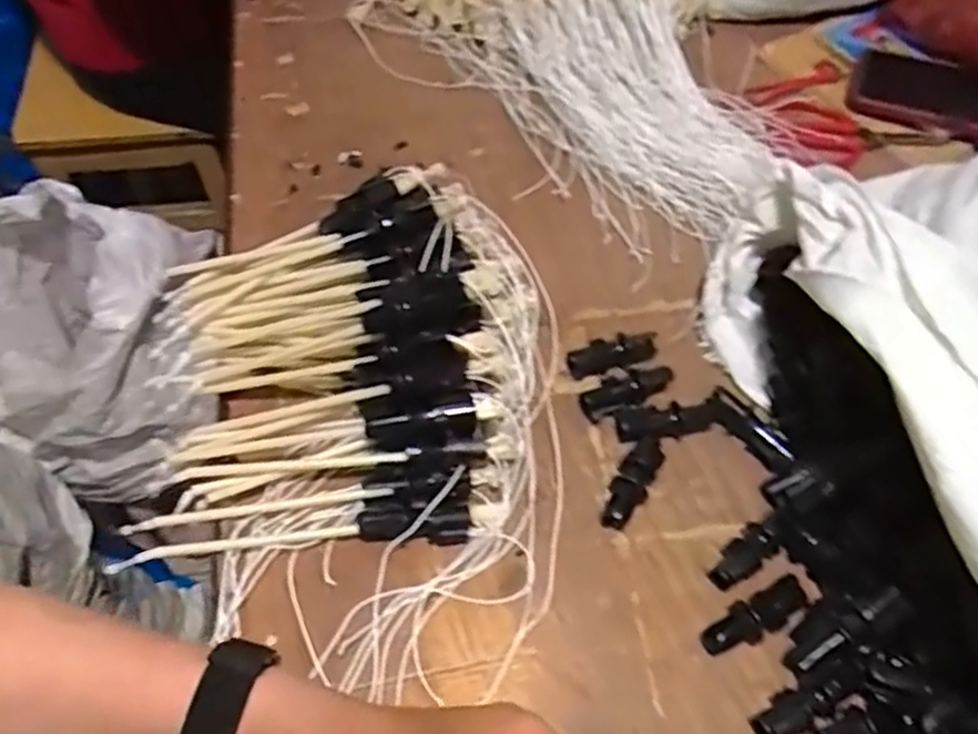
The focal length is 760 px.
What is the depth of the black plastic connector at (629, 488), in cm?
49.2
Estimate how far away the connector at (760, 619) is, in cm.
45.2
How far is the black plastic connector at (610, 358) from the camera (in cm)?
54.7
